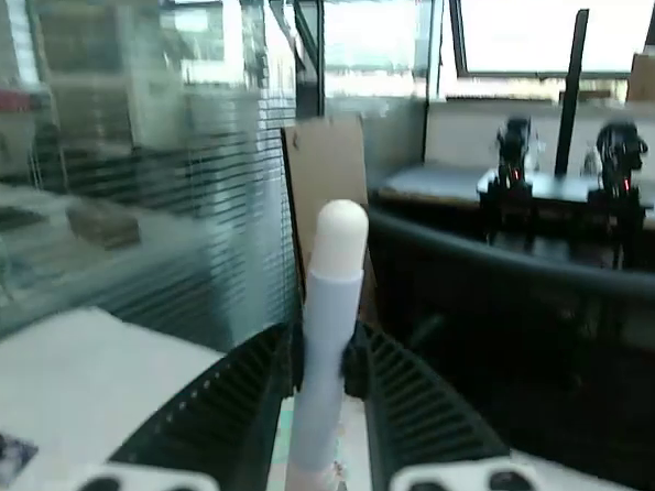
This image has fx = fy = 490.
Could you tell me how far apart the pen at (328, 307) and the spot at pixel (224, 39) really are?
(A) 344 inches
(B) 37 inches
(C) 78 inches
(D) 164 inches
B
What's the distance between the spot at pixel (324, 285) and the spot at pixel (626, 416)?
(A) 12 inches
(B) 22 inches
B
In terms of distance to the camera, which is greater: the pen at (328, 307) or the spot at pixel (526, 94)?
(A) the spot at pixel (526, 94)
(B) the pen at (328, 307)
A
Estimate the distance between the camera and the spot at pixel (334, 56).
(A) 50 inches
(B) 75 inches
A
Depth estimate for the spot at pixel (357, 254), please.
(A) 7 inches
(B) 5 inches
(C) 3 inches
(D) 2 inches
B
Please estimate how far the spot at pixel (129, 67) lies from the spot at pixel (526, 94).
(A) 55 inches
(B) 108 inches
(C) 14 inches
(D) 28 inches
A
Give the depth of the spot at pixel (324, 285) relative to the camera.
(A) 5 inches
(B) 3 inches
A
